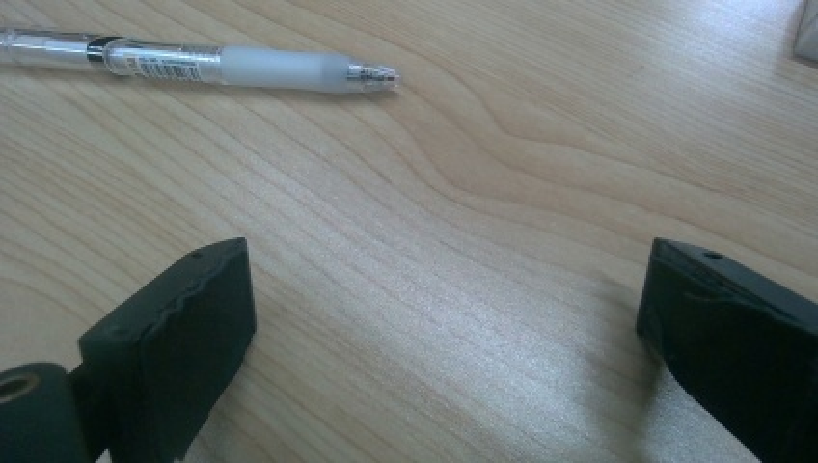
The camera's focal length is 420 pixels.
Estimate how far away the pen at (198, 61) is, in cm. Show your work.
Physical span: about 1.1 cm
Opposite edges: (197, 82), (200, 45)
Apparent span = sqrt((200 - 197)^2 + (82 - 45)^2) = 37 px
Depth = focal length * physical span / apparent span = 420 * 1.1 / 37 = 12.5 cm
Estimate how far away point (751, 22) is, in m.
0.146
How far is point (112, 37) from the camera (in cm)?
13.2
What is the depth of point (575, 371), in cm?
9.4
